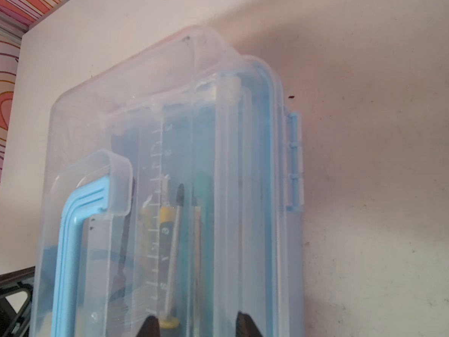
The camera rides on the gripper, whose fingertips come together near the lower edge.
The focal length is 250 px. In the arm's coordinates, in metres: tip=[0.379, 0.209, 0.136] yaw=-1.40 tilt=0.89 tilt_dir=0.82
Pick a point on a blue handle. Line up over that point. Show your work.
Blue handle: pixel (86, 203)
Going straight down, the gripper lands at: (288, 282)
Offset right in the image ≈ -0.061 m
Offset up in the image ≈ 0.048 m
Image right, in the arm's axes = (cos(yaw), sin(yaw)) = (cos(-1.40), sin(-1.40)) = (0.170, -0.985)
Image up, in the arm's axes = (-sin(yaw), cos(yaw)) = (0.985, 0.170)
Move = offset right × image right + offset up × image up = -0.061 × (0.170, -0.985) + 0.048 × (0.985, 0.170) = (0.037, 0.068) m
New position = tip + move = (0.379, 0.209) + (0.037, 0.068) = (0.416, 0.277) m
Distance to move = √(0.037² + 0.068²) = 0.077 m
Lined up before the move (within 0.02 m)? 0.077 ≥ 0.02, so no
